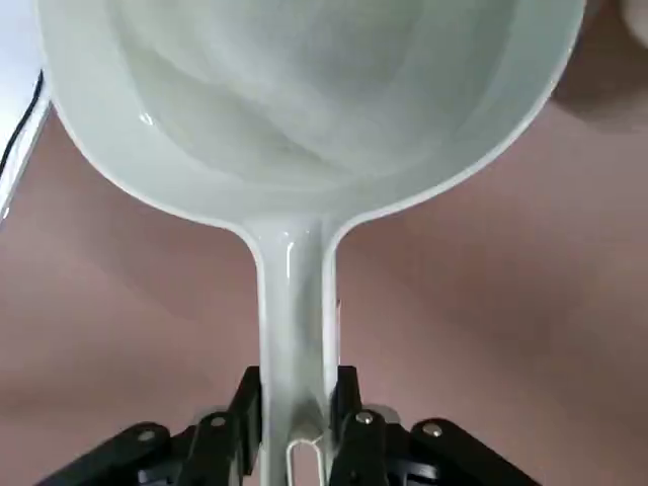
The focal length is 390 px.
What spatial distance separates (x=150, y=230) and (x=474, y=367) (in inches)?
14.86

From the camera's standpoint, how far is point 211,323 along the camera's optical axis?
0.437m

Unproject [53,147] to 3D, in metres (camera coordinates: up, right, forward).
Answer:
(0.108, -0.301, 0.430)

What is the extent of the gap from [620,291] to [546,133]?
172mm

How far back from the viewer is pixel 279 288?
147mm

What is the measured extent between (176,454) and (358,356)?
0.336 m

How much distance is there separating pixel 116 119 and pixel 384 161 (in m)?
0.127

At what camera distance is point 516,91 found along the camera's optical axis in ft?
0.523

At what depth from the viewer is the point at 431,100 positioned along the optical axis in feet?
0.622

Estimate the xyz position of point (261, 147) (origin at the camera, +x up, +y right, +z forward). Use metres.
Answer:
(0.050, -0.033, 0.203)

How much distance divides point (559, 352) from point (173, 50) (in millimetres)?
428

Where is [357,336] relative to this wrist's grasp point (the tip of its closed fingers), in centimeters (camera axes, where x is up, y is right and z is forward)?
(-4.4, 4.3, 26.3)

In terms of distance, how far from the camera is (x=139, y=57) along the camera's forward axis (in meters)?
0.194

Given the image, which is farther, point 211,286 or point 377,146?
point 211,286

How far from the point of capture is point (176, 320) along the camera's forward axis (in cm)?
44.2

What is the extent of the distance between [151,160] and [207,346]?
308 mm

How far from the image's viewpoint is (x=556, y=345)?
396 mm

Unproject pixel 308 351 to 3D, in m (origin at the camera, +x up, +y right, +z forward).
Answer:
(-0.039, -0.006, 0.144)

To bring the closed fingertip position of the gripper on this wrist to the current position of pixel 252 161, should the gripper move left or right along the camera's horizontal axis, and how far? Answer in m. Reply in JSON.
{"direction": "left", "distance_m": 0.029}

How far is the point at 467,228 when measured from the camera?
0.389 m

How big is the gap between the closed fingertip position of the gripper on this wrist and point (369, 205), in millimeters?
76

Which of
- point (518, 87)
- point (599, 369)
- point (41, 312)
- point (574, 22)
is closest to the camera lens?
point (574, 22)

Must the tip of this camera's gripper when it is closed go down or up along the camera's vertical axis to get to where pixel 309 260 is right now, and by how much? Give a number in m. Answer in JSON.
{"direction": "up", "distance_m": 0.048}

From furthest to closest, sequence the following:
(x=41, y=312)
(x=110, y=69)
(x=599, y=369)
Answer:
1. (x=41, y=312)
2. (x=599, y=369)
3. (x=110, y=69)

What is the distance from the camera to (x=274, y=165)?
20.1 centimetres

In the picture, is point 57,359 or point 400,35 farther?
point 57,359

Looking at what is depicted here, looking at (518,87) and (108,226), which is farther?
(108,226)
